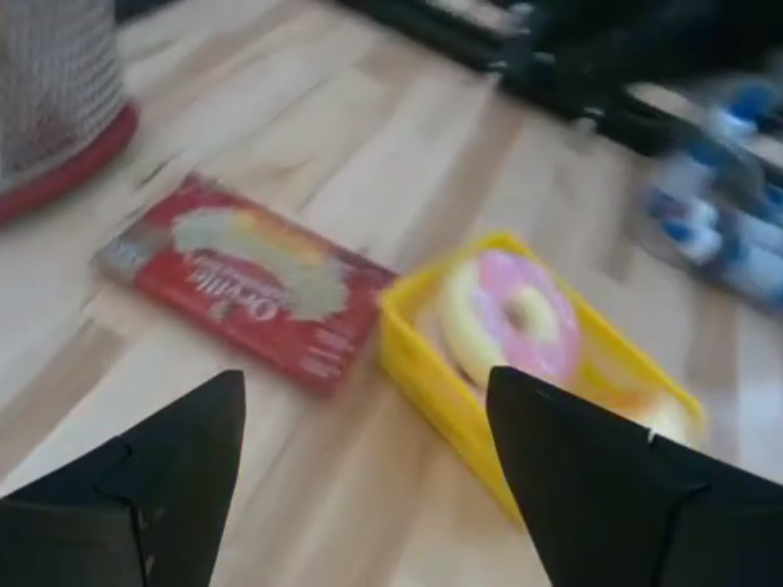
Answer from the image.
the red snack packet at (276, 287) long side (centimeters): 16.4
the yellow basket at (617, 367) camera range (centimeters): 30.1
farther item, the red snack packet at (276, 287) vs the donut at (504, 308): red snack packet
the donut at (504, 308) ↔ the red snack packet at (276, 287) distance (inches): 5.4
